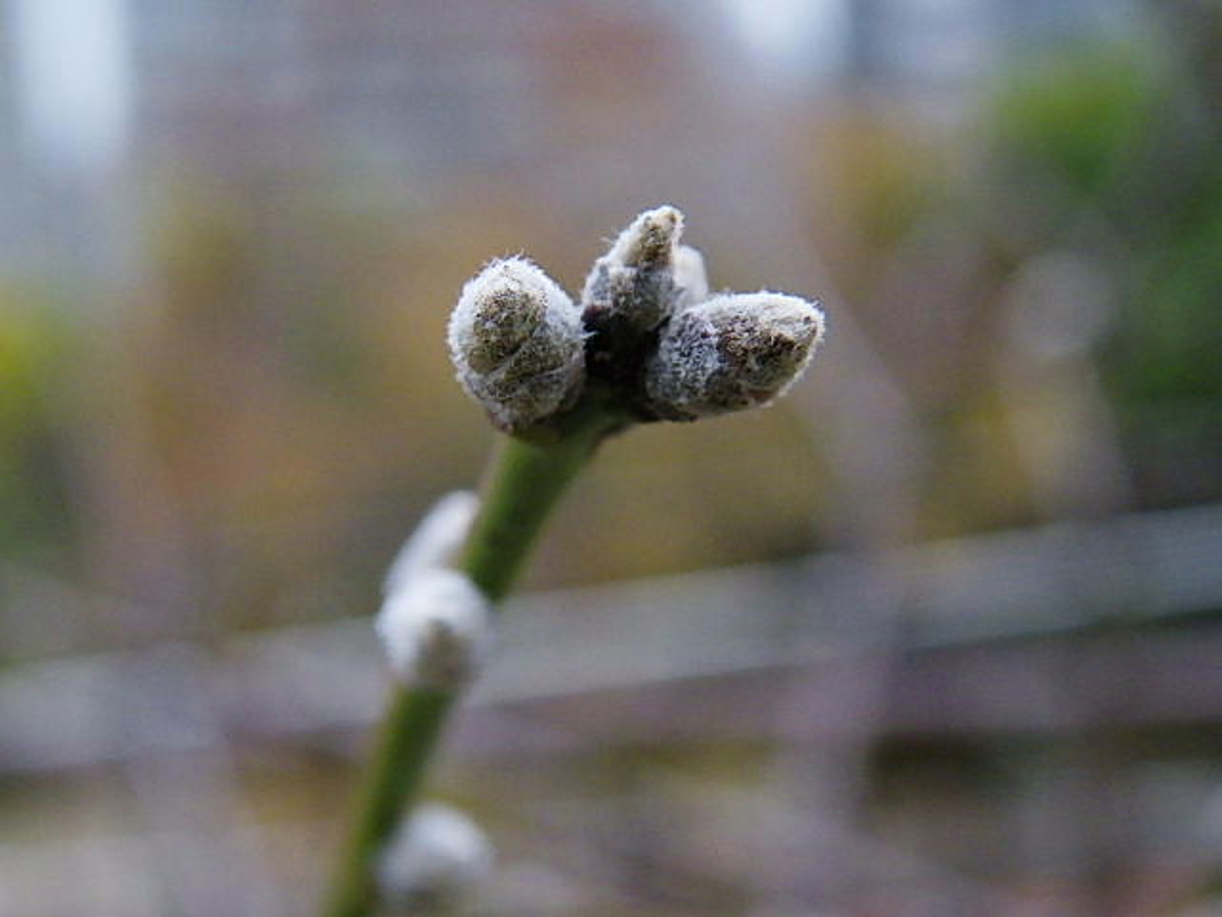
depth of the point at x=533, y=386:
2 in
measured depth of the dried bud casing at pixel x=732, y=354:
2 in
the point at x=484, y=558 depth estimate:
3 in
